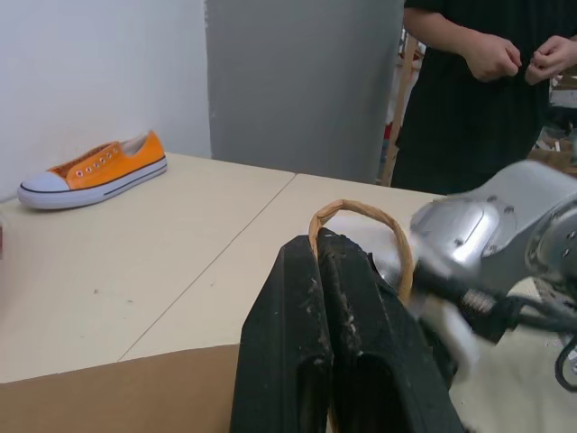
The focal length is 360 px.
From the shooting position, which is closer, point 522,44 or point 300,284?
point 300,284

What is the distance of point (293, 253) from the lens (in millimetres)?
80

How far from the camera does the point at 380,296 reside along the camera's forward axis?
6.6cm

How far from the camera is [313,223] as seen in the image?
0.331ft

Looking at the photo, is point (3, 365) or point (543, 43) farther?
point (543, 43)

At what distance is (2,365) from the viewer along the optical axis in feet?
1.049

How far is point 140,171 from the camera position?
68.1 cm

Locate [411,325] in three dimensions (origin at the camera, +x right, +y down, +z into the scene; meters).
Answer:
(0.021, 0.019, 0.062)

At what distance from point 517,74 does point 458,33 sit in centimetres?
17.3

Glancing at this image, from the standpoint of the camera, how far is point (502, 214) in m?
0.210

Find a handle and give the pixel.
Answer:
[372, 211]

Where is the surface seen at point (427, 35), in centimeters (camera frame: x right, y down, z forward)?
(33.9, -45.4, 87.7)

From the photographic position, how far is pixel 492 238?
19.8 centimetres

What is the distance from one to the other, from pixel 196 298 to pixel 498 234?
0.312 metres

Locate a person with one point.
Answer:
(487, 89)

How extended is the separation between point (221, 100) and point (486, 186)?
0.776 m

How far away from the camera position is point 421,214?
0.776 ft

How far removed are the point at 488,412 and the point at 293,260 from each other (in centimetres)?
28.9

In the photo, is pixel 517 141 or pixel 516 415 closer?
pixel 516 415
